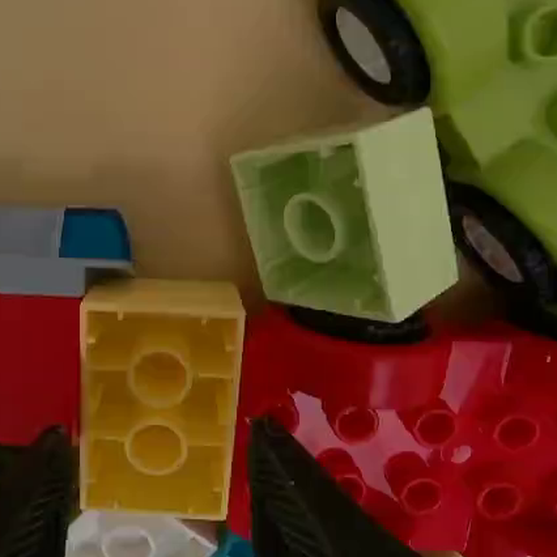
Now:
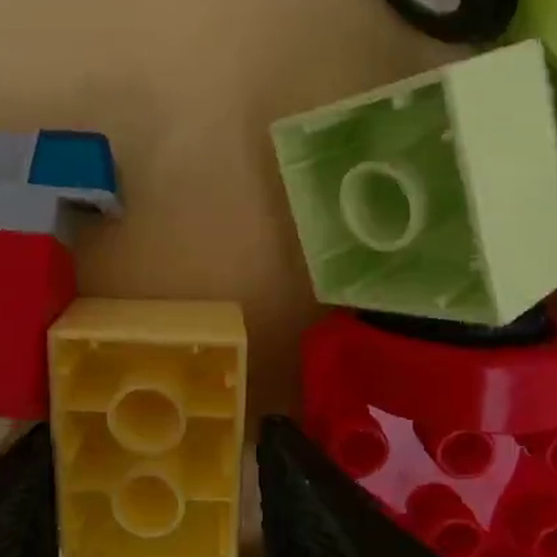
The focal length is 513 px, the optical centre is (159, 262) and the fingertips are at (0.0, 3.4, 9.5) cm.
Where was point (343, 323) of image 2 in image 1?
[278, 319]
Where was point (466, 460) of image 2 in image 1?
[356, 429]
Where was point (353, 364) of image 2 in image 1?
[286, 350]
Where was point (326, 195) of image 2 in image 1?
[273, 213]
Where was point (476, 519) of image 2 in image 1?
[361, 474]
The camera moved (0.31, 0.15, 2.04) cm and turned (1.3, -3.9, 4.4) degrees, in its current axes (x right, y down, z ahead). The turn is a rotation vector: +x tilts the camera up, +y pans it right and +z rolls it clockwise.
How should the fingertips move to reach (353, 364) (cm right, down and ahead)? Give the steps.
Match in image 1: (286, 350)
Lens distortion: small
Without the rotation = (286, 350) rotated by (-1.3, 3.9, -4.4) degrees = (331, 352)
Shift in x = 331 - 353 = -22 px
Pixels from centre = 331 - 159 = 172 px
Depth = (focal length · move right - pixels from centre · move ahead) / shift = (513 · 0.31 - 172 · 2.04) / (-22) = (159.03 - 350.88) / (-22) = -191.85 / (-22) = 8.7 cm
Right of the camera = (x - centre x) · depth / focal length = (353 - 159) · 8.7 / 513 = 3.3 cm
Down from the camera = (y - centre y) · depth / focal length = (364 - 262) · 8.7 / 513 = 1.7 cm
Offset = (right, down, depth) - fingertips = (3.3, 1.7, 8.7) - (0.0, 3.4, 9.5) = (3.3, -1.7, -0.8) cm
If I closed now, would that point be between the fingertips? no
